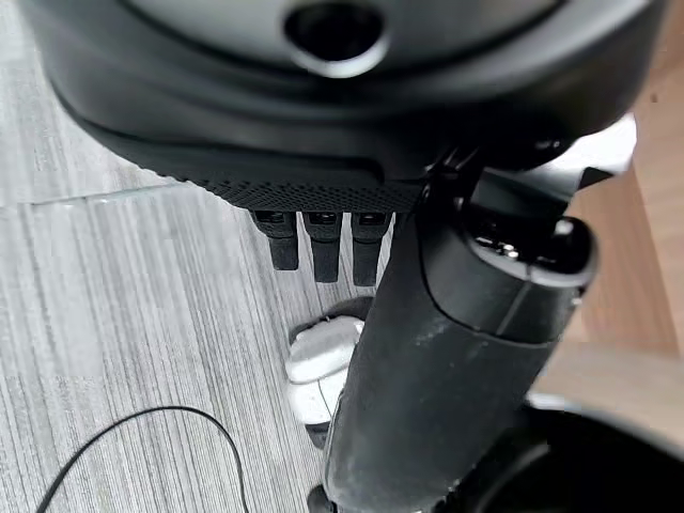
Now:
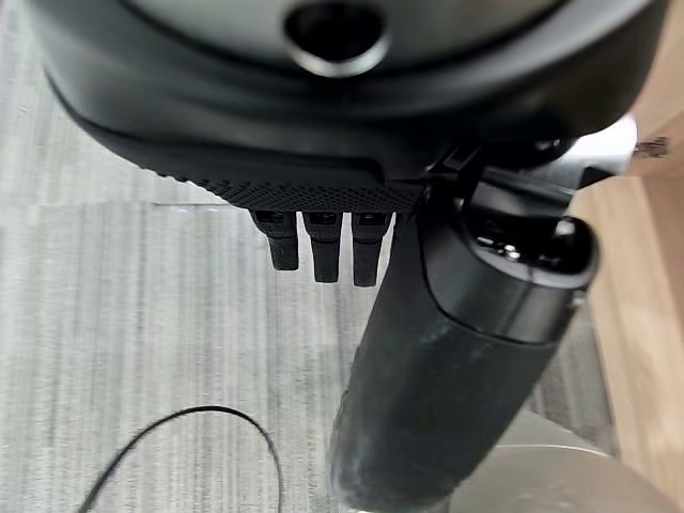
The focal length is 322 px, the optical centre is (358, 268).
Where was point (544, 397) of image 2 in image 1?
hidden
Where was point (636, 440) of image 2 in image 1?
hidden
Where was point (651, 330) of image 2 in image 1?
hidden
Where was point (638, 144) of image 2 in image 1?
hidden
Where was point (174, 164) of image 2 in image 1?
on the gripper
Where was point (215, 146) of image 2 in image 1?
on the gripper
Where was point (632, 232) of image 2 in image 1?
hidden
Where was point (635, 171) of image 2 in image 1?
hidden
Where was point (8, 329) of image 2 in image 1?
out of view
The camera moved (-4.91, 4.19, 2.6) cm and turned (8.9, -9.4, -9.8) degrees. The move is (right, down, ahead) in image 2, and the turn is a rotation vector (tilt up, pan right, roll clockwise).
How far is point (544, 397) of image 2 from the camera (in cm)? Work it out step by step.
In image 1: hidden, so can't triangulate
Depth by eye ≈ 54.4 cm
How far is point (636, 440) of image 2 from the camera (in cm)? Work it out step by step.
In image 1: hidden, so can't triangulate
Depth by eye ≈ 53.5 cm
